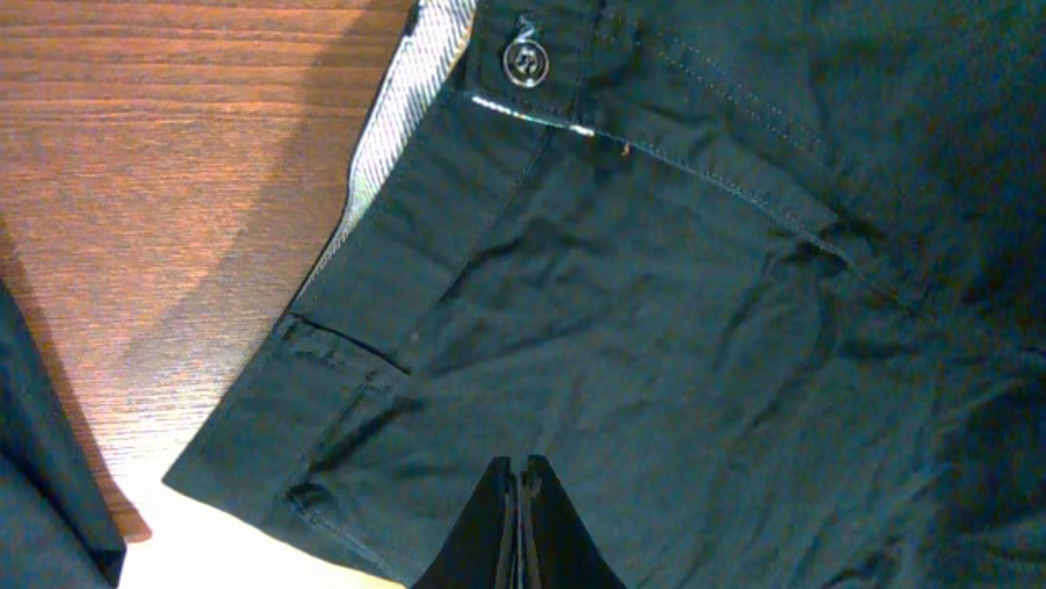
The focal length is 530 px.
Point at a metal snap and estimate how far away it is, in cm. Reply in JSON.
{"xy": [525, 59], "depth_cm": 17.5}
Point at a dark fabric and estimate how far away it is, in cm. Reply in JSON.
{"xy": [703, 301], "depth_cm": 22.1}
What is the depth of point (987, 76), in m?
0.206
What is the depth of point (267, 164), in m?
0.197
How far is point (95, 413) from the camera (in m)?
0.219
